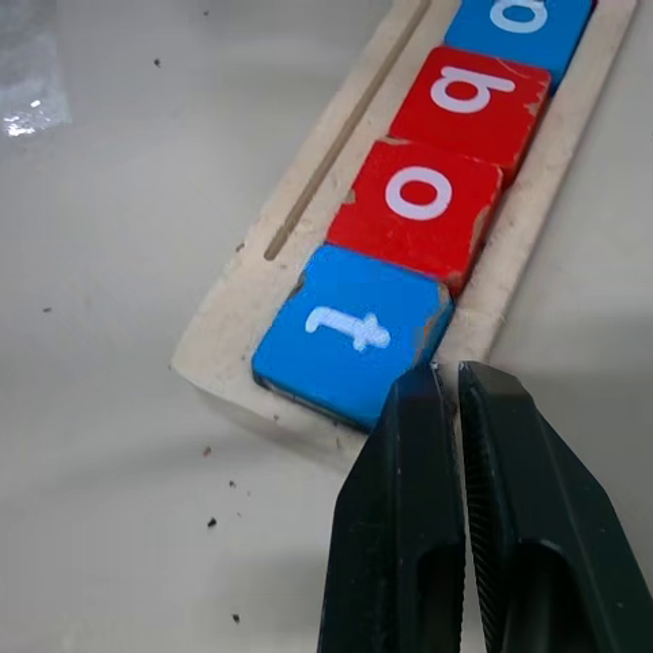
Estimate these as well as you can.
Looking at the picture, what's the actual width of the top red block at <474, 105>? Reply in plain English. Around 0.031 meters across.
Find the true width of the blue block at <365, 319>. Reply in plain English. I'd estimate 0.029 meters.
